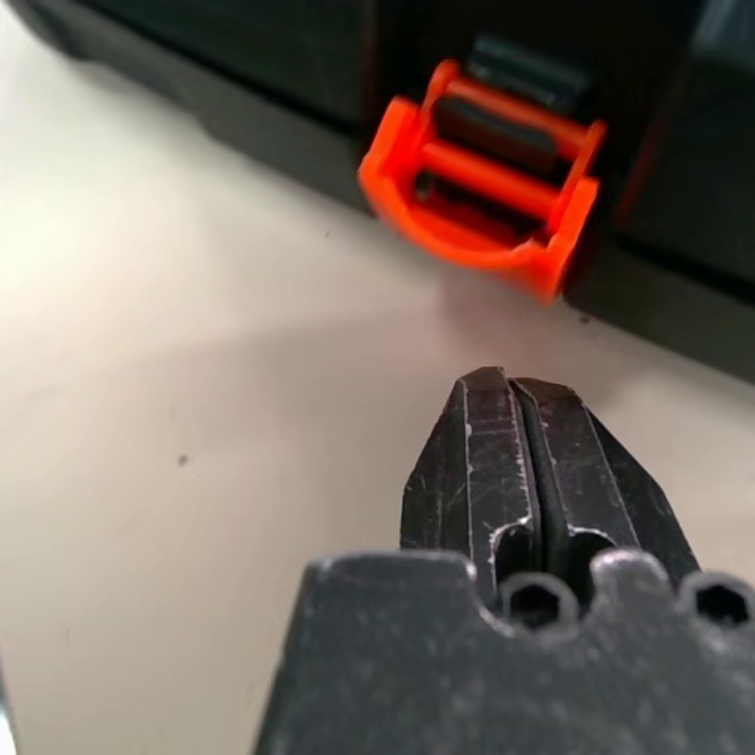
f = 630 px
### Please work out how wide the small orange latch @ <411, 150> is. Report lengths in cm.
2.8 cm

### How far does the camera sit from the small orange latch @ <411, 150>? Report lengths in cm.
7.9 cm

